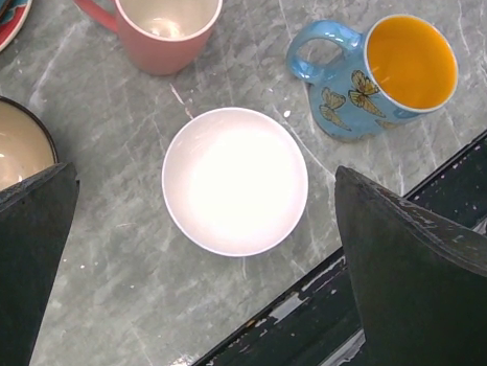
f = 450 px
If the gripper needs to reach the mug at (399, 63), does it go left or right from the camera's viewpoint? right
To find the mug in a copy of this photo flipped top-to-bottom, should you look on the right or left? right
